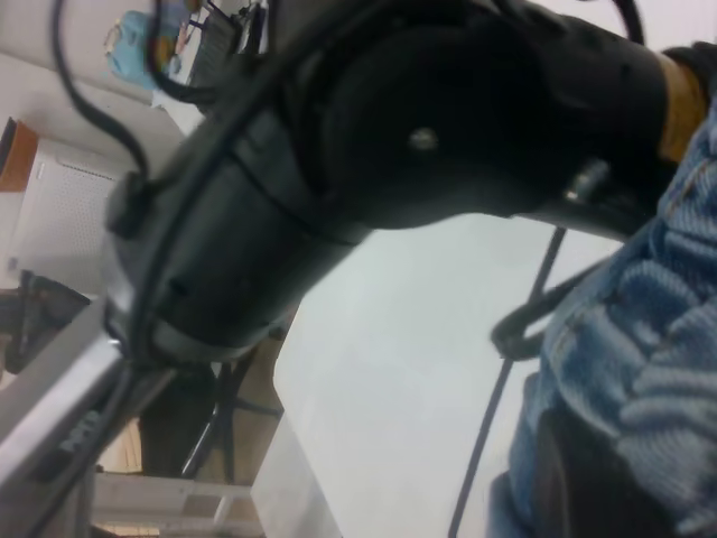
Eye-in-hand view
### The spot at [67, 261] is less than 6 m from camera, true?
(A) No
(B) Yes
B

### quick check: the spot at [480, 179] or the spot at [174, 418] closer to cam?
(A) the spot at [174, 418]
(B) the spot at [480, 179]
B

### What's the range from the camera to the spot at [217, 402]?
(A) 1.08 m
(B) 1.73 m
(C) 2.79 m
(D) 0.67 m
C

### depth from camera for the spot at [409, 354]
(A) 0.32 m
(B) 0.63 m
B

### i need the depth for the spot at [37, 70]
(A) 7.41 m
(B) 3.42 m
B

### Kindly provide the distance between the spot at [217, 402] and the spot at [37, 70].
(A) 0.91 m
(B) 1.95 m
B

